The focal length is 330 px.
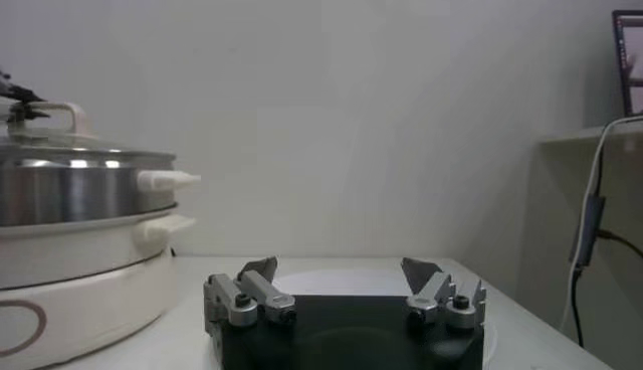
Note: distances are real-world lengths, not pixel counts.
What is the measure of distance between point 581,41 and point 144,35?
3.223ft

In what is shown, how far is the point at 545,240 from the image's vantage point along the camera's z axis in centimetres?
77.2

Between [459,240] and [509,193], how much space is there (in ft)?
0.527

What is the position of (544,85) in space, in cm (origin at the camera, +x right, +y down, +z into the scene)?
(50.0, -22.9, 74.6)

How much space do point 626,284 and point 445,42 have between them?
62.6 cm

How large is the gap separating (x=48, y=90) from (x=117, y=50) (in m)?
0.178

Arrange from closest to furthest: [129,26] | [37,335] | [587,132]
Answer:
[37,335]
[587,132]
[129,26]

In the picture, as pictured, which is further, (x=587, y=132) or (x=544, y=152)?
(x=544, y=152)

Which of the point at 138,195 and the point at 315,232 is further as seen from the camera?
the point at 315,232

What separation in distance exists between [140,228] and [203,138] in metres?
0.397

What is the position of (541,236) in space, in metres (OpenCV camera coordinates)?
(0.510, 0.119, 0.772)

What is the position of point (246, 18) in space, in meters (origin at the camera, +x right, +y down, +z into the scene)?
(-0.174, -0.371, 0.724)

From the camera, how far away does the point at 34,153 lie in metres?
0.312

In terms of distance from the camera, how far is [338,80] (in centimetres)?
73.6

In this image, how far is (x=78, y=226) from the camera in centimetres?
33.0

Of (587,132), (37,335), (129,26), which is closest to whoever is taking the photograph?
(37,335)

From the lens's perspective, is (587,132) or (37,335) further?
(587,132)

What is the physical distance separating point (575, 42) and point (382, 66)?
1.452ft

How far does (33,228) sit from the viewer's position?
1.003 ft

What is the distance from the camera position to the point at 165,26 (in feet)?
2.373

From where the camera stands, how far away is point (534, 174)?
0.762 metres

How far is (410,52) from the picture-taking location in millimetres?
735

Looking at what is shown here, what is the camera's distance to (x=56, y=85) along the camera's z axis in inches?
28.68
